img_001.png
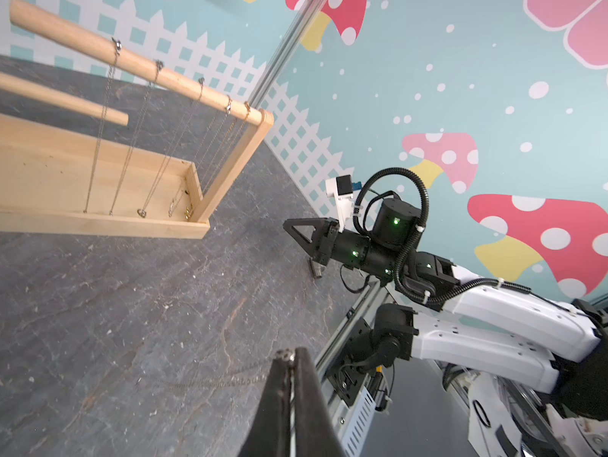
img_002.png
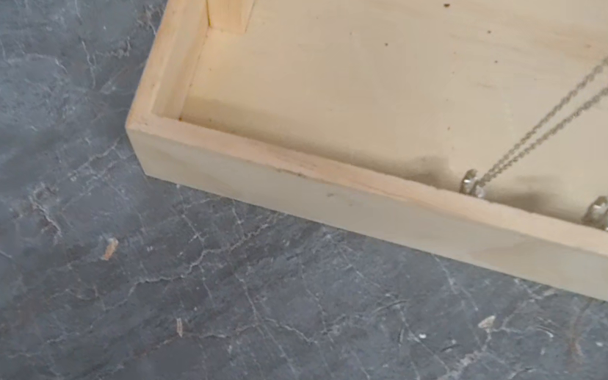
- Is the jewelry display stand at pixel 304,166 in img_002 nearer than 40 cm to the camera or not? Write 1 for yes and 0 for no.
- 1
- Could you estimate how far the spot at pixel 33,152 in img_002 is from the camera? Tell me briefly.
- Roughly 18.7 cm from the viewpoint.
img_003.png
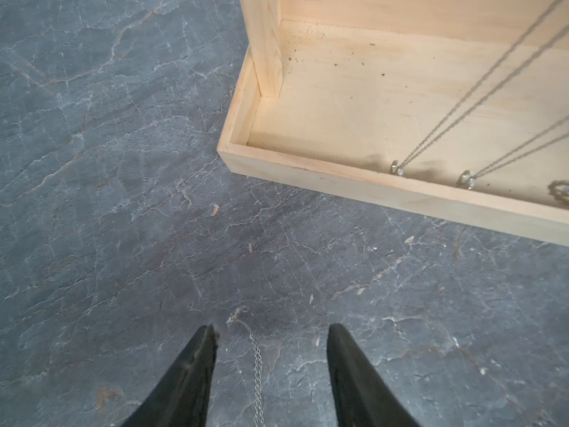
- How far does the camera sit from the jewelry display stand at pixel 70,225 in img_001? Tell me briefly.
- Looks like 31.1 cm.
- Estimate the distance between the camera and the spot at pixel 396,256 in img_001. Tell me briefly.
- I'd say 41.6 cm.
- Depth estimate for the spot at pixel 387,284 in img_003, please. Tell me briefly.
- 16.7 cm.
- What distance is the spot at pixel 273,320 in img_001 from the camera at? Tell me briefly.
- Around 46.8 cm.
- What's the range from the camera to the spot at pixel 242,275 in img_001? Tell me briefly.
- About 48.0 cm.
